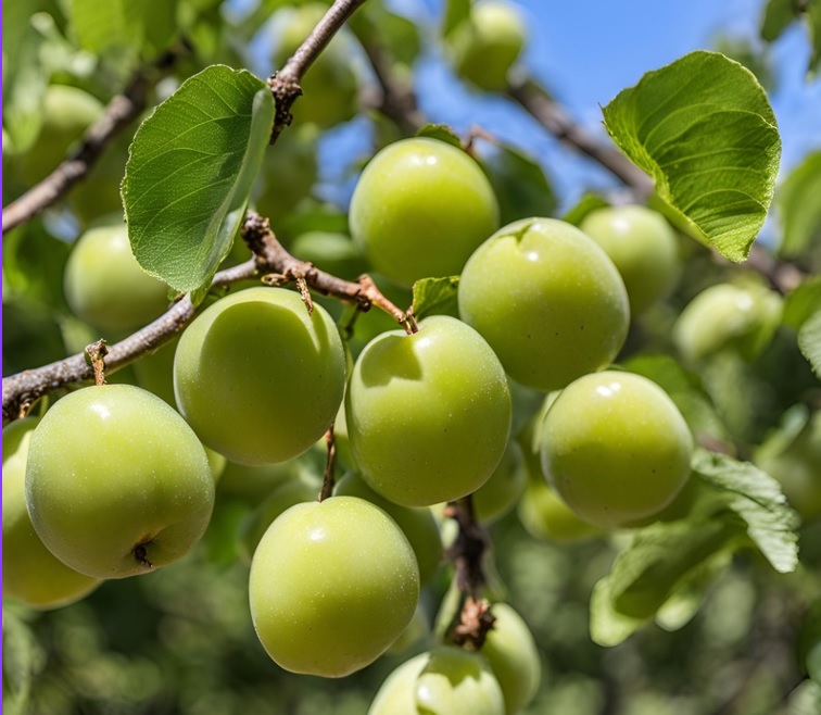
Query: Check which of pixel <105, 4> and pixel <308, 573> is farther from the camera.
Result: Pixel <105, 4>
Query: What distance separates the green foliage at <197, 177> from the camera? Answer in cm.
Result: About 31.9 centimeters
Query: what depth is the green plum at <117, 483> at
Answer in cm.
Result: About 30.0 centimeters
Query: What is the Euclidean distance between the green foliage at <197, 177> and the green plum at <117, 483>? Answer in cm.
Result: About 6.9 centimeters
Query: Please determine how far apart pixel <308, 573> and pixel <105, 4> are. Answer in cm.
Result: About 23.3 centimeters
Query: Distance of pixel <768, 145> from the lens? Answer in cm.
Result: About 31.5 centimeters
Query: How far do you reckon pixel <768, 145> is from pixel <203, 161>? Answer in cm.
Result: About 12.3 centimeters
